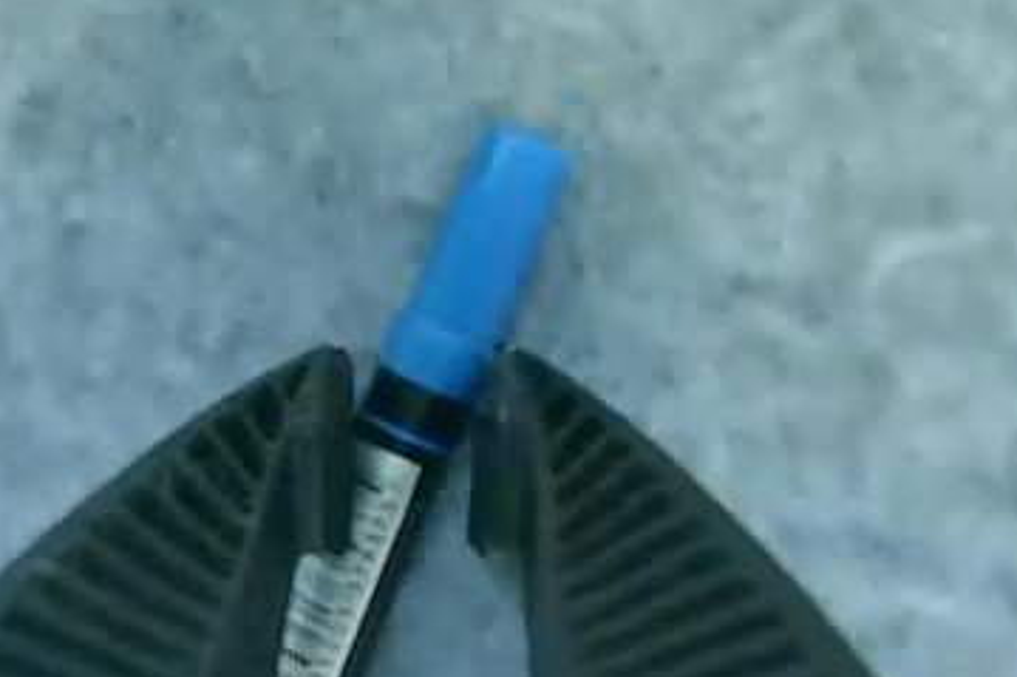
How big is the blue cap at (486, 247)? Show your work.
Physical size: about 2.8 cm
Edges: (421, 383), (540, 136)
Size in pixels = sqrt((540 - 421)^2 + (383 - 136)^2) = 274 px
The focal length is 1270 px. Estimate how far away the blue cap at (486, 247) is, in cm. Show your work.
Distance from the camera = focal length * physical size / size in pixels = 1270 * 2.8 / 274 = 13.0 cm
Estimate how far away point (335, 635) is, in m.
0.129
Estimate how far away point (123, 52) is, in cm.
14.9
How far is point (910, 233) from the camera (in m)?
0.127
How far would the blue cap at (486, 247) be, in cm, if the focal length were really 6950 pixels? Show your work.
Distance from the camera = focal length * physical size / size in pixels = 6950 * 2.8 / 274 = 71.0 cm
